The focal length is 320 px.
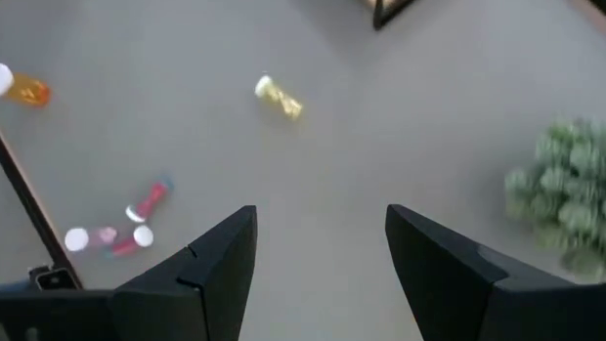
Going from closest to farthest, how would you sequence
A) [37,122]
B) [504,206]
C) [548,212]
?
[548,212] → [504,206] → [37,122]

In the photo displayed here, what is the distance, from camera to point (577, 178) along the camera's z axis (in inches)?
9.80

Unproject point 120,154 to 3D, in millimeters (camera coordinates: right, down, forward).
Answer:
(-254, -22, 438)

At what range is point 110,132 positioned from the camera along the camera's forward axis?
1.454 feet

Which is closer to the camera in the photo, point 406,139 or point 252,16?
point 406,139

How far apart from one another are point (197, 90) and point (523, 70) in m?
0.401

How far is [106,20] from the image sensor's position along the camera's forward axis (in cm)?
46.1

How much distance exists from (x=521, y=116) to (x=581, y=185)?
143 mm

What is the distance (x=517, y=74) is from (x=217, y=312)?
425mm

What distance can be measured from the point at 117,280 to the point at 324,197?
0.300 m

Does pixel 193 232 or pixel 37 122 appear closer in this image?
pixel 193 232

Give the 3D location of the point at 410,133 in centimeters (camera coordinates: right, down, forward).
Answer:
(12.7, -4.4, 38.1)

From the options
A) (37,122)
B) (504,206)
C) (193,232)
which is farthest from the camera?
(37,122)

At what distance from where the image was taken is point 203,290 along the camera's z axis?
0.062m

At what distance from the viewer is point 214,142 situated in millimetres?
418

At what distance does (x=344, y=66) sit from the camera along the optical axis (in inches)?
15.75

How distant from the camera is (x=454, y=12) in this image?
38.5cm

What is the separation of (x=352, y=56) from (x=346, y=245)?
0.234 m

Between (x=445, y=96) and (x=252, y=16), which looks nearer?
(x=445, y=96)

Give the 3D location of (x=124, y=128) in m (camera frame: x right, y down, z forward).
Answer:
(-0.250, -0.059, 0.440)

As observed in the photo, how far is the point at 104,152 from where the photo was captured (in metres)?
0.442

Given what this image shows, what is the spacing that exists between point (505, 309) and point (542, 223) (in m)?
0.273

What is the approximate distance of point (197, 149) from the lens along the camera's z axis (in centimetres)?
42.0
